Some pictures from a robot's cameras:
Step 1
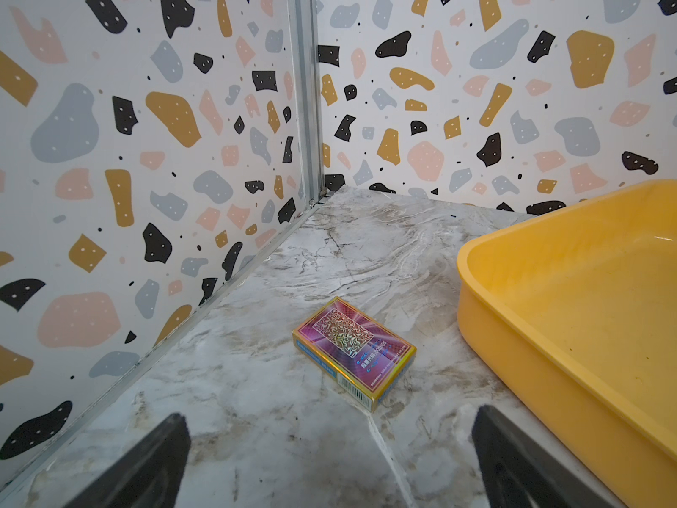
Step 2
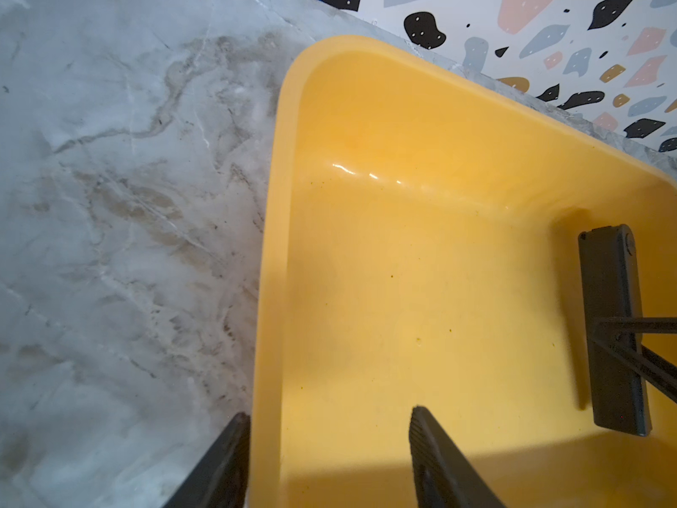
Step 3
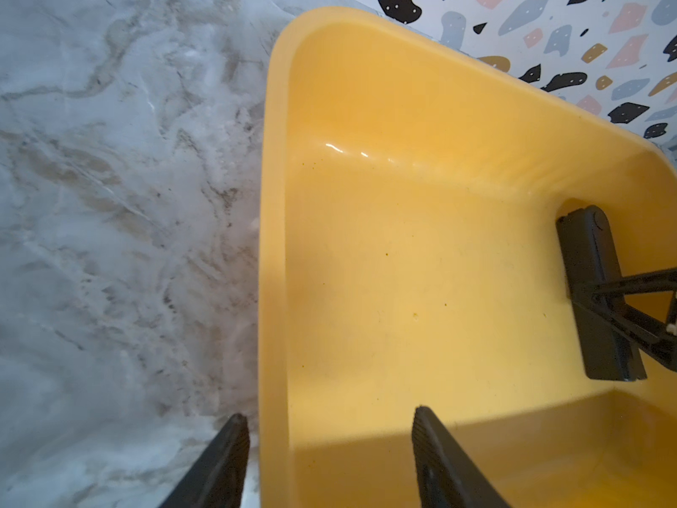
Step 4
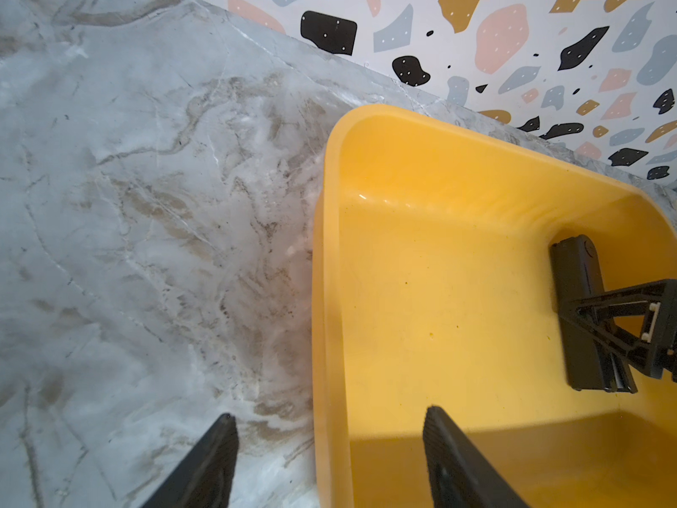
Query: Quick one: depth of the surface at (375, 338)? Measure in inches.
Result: 7.6 inches
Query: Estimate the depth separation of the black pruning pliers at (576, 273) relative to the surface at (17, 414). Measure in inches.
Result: 5.8 inches
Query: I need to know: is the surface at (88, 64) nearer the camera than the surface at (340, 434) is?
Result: no
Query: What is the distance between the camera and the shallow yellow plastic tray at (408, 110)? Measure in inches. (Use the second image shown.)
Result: 6.0 inches
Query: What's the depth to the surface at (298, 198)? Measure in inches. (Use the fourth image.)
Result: 8.6 inches
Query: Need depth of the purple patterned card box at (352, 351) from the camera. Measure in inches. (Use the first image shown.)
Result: 9.0 inches
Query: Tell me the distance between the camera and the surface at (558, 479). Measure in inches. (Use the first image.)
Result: 2.5 inches
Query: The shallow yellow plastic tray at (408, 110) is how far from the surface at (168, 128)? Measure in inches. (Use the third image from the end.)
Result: 5.2 inches
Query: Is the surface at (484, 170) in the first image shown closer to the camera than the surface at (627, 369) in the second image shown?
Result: no
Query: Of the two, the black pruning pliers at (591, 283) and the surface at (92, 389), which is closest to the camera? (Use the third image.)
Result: the surface at (92, 389)
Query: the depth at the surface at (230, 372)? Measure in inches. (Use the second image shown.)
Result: 5.4 inches
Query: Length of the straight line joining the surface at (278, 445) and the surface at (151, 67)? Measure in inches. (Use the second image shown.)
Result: 7.7 inches
